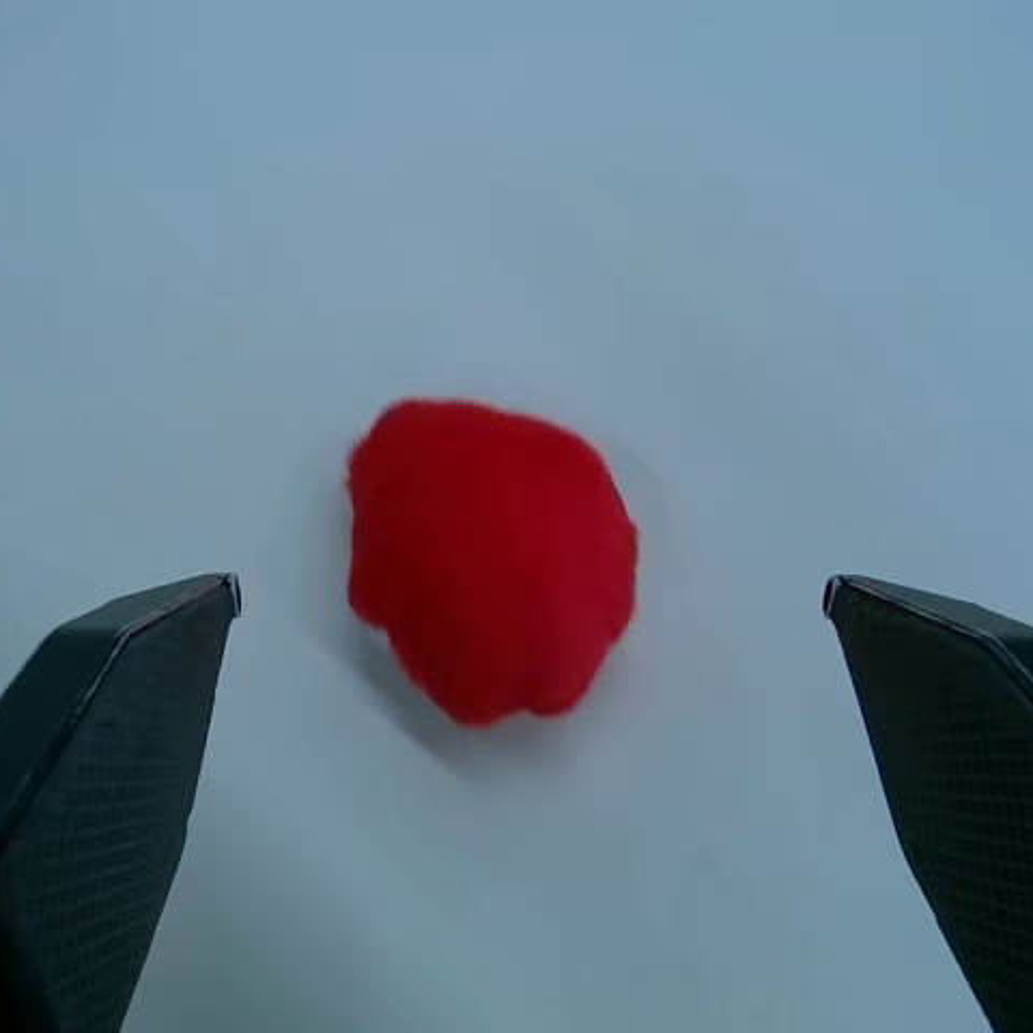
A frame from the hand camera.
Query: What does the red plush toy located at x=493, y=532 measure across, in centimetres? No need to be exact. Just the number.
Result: 6
